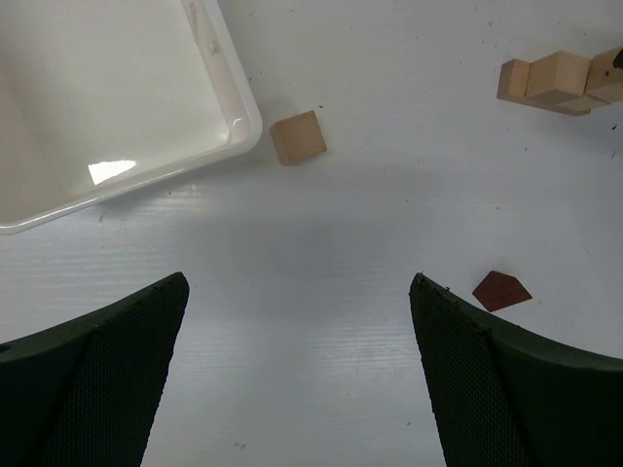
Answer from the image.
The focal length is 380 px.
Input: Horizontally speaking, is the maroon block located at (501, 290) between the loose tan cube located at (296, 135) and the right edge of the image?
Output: Yes.
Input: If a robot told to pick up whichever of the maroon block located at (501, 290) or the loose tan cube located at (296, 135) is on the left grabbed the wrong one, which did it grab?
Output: The maroon block.
